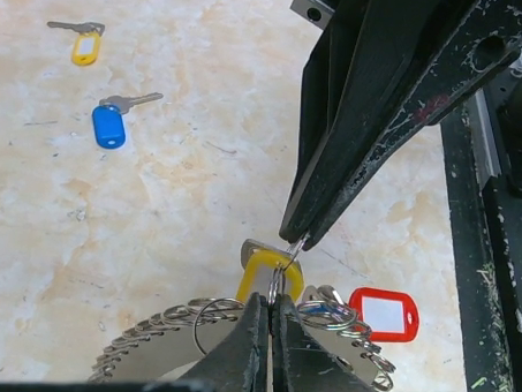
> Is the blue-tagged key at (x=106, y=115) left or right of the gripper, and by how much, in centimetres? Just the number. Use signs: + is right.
-13.3
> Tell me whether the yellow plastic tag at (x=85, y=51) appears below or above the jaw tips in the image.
Above
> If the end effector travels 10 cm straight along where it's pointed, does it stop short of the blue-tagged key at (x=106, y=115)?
Yes
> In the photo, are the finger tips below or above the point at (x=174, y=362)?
Above
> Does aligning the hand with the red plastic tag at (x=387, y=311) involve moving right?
Yes
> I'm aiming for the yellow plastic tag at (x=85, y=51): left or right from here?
left
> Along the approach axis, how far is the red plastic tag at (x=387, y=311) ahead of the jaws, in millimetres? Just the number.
75
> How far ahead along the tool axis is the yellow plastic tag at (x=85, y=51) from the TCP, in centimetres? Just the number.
32.1
